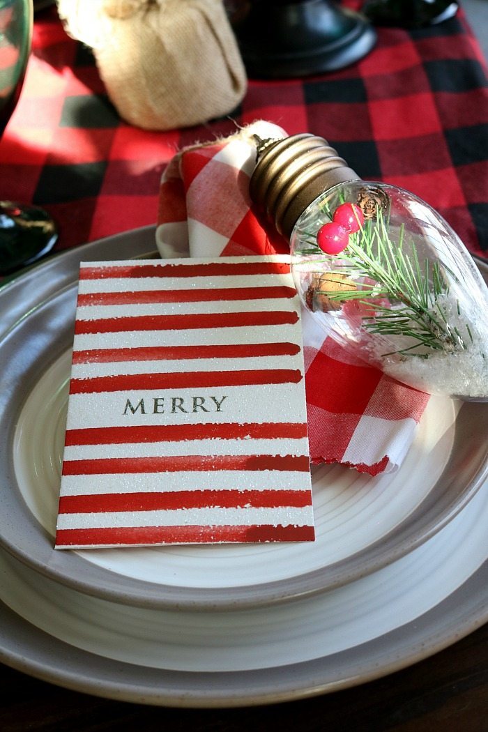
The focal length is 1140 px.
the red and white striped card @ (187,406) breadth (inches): 4.0
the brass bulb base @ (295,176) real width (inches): 1.7
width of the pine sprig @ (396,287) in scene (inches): 1.6
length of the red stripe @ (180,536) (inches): 4.0
